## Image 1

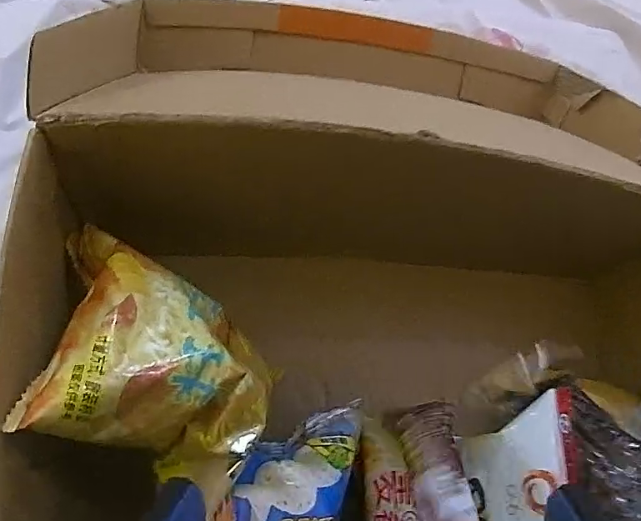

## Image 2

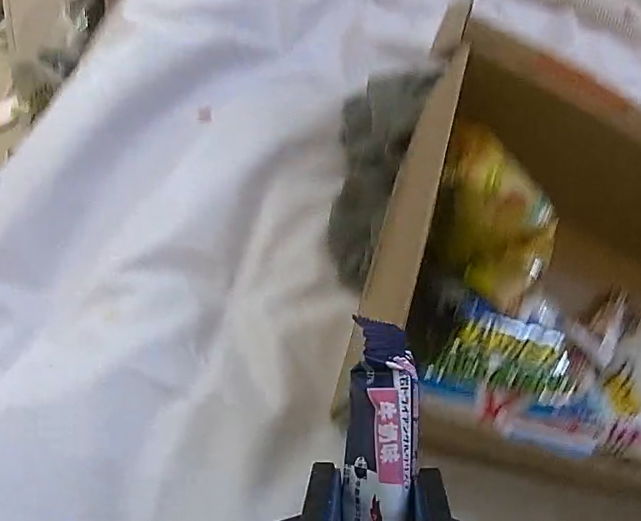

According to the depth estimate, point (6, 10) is 70 centimeters from the camera.
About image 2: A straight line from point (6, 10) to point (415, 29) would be 70 centimeters long.
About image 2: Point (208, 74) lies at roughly 38 centimeters from the camera.
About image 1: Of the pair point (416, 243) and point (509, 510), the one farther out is point (416, 243).
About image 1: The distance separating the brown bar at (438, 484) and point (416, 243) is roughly 11 centimeters.
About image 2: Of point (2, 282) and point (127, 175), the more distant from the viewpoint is point (127, 175).
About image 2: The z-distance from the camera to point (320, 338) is 28 centimeters.
